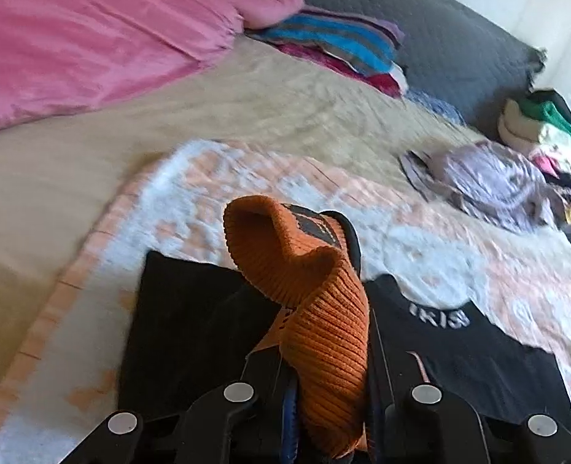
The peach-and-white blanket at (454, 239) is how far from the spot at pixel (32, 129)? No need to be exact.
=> approx. 70 cm
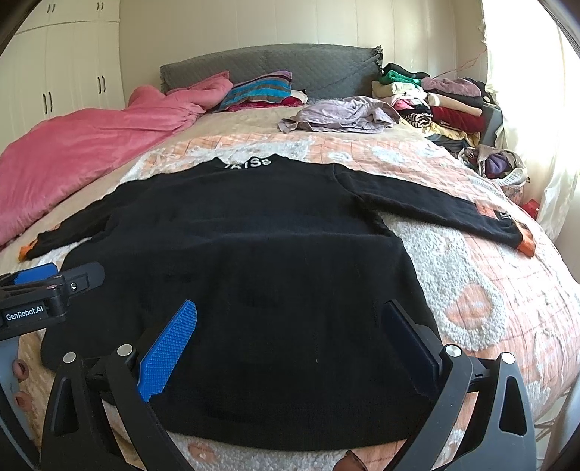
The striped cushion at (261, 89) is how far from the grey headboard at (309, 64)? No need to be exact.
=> approx. 56 cm
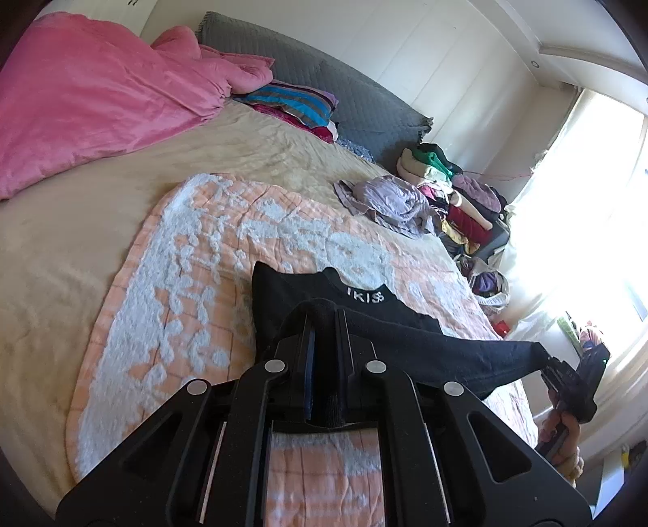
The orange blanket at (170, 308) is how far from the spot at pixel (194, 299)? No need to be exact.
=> approx. 3 cm
